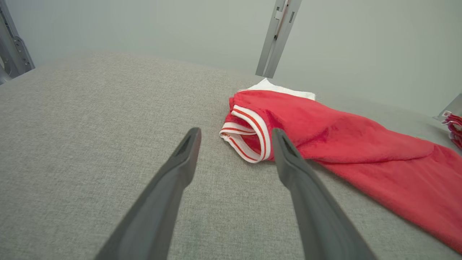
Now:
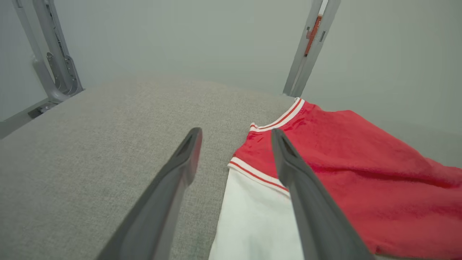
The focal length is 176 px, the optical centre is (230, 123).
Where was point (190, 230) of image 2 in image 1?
hidden
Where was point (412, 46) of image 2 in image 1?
[373, 28]
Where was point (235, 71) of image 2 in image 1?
[205, 52]
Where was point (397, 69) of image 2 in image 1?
[360, 51]
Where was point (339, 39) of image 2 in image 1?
[307, 20]
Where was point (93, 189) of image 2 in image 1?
[35, 166]
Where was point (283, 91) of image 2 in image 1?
[255, 74]
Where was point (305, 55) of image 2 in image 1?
[275, 36]
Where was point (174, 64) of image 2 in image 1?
[140, 44]
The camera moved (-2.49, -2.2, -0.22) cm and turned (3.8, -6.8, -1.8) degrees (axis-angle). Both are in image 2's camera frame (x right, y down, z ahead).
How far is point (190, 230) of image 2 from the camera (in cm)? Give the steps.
Same point in image 1: hidden, so can't triangulate
Estimated depth: about 16.3 cm
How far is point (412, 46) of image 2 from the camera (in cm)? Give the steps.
Same point in image 1: (373, 28)
Lens distortion: too large to triangulate
Estimated depth: about 58.0 cm
